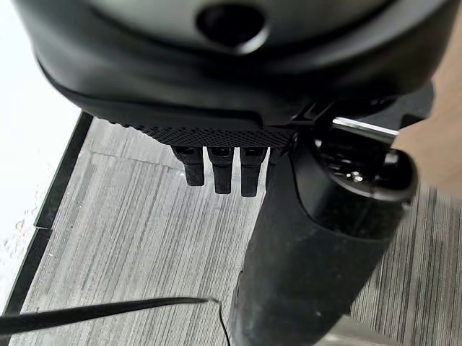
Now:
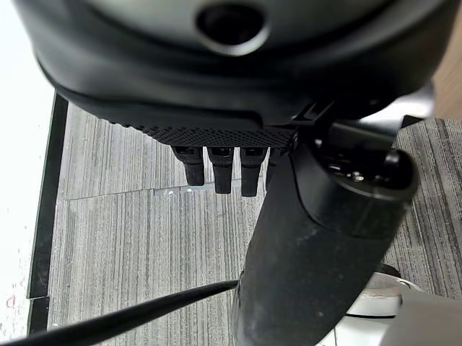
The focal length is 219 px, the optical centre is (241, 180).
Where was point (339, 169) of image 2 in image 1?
on the gripper
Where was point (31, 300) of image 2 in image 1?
[37, 228]
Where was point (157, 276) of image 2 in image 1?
[149, 242]
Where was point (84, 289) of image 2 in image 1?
[84, 233]
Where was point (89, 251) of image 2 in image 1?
[97, 202]
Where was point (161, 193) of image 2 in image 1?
[173, 172]
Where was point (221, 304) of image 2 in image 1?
[196, 283]
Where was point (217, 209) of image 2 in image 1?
[217, 202]
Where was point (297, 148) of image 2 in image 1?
on the gripper
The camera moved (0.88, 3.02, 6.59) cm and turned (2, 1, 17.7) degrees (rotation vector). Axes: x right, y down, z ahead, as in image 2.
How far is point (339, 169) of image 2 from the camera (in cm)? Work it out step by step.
Same point in image 1: it moves with the camera, so can't triangulate
Depth ≈ 6.7 cm
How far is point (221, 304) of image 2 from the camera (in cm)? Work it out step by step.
Same point in image 1: (196, 283)
Lens distortion: small
With the camera's turn undone = (196, 283) rotated by (-2, -1, -17.7) degrees = (227, 302)
Disparity in x = 227 − 221 = 6 px, too small to triangulate
Depth ≈ 54.0 cm
